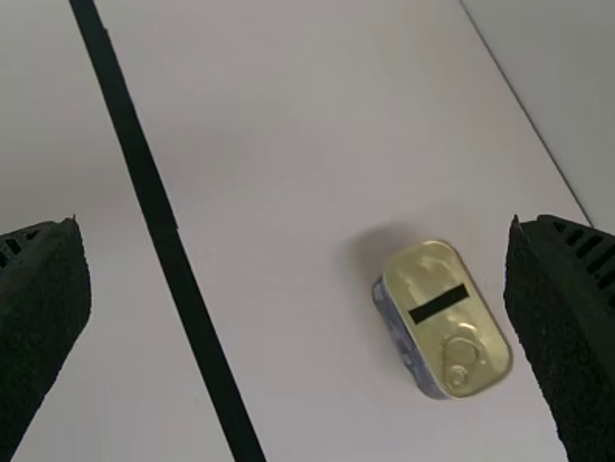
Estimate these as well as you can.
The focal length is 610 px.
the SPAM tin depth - 0.39 m
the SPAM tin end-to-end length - 0.10 m
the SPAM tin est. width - 0.06 m
